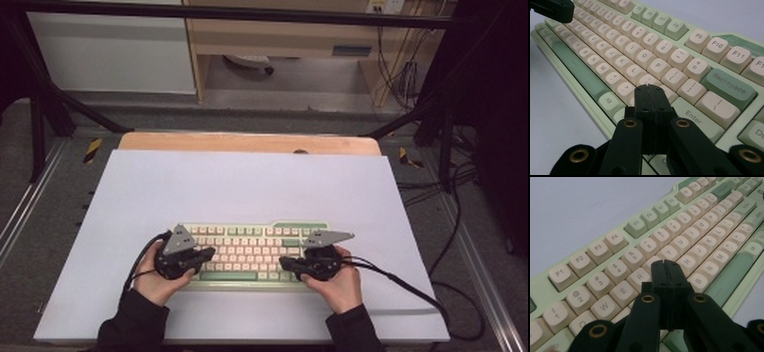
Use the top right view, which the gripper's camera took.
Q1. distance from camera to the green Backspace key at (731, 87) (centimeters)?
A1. 12

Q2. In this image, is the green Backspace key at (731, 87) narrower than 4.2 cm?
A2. yep

